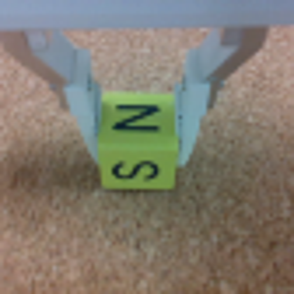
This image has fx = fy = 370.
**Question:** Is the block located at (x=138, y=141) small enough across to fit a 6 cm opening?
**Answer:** Yes.

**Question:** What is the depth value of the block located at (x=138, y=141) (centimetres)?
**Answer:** 16.6 cm.

